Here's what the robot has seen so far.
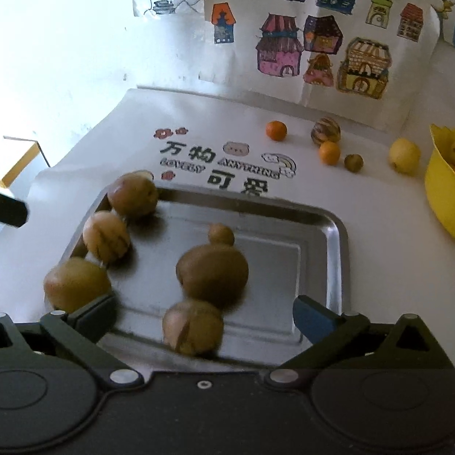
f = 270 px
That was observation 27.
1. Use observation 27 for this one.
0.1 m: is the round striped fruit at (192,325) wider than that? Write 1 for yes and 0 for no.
0
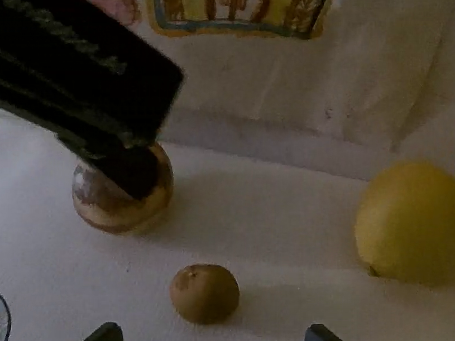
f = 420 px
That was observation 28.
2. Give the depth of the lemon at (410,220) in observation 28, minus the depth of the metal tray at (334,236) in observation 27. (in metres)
-0.114 m
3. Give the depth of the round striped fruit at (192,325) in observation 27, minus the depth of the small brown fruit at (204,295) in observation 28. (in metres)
0.031 m
